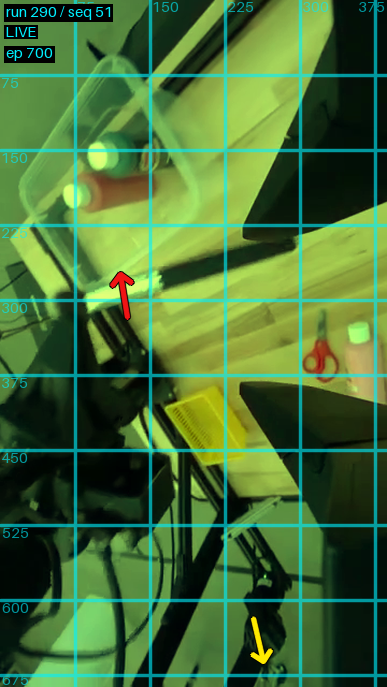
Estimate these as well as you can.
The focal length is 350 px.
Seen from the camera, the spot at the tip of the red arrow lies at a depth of 19 inches.
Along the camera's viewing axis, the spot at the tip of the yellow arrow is 30 inches out.
